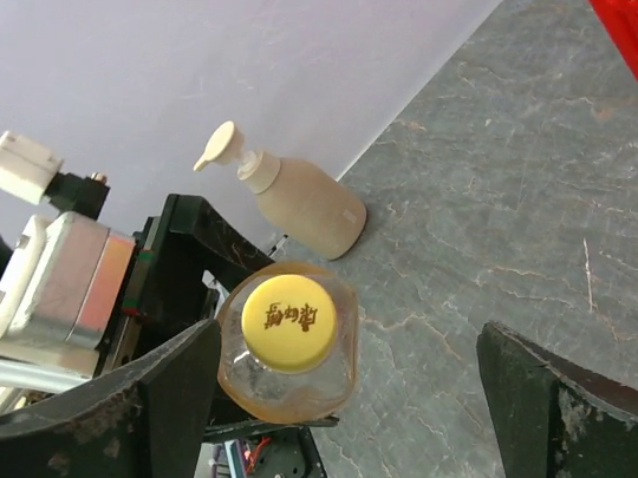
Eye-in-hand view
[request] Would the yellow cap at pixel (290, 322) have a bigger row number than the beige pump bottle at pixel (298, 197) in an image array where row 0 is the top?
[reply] Yes.
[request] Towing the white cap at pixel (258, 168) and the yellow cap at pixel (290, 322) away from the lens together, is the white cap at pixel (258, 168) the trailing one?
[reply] No.
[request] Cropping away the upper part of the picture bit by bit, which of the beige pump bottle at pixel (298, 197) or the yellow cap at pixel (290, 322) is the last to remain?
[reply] The yellow cap.
